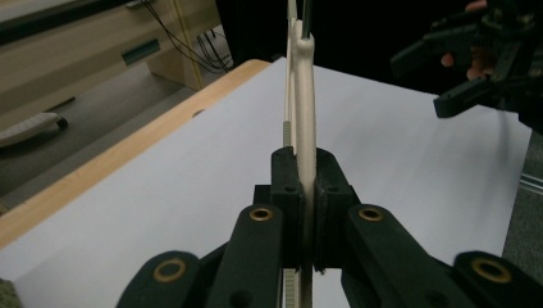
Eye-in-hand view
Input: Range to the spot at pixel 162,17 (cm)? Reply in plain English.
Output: The spot at pixel 162,17 lies at roughly 144.7 cm from the camera.
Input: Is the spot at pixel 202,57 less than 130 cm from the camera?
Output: No.
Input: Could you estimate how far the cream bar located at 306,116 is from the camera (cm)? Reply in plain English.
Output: The distance from the camera to the cream bar located at 306,116 is 8.8 cm.
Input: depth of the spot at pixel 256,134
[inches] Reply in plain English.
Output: The spot at pixel 256,134 is at a depth of 18.9 in.
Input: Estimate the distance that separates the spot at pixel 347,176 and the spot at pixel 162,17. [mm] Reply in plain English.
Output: Going straight from the spot at pixel 347,176 to the spot at pixel 162,17 covers 1463 mm.
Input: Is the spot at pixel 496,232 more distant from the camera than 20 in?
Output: No.
